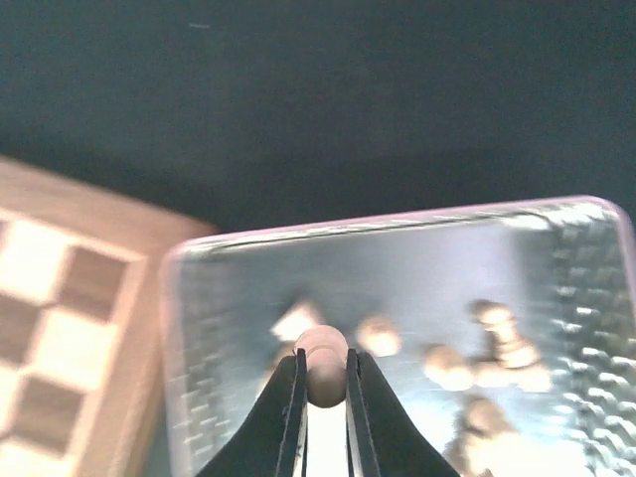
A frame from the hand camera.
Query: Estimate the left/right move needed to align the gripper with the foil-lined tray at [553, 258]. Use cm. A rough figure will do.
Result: From here, 11 centimetres right.
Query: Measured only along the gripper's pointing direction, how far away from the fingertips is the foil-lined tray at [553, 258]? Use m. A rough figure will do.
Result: That'd be 0.09 metres.
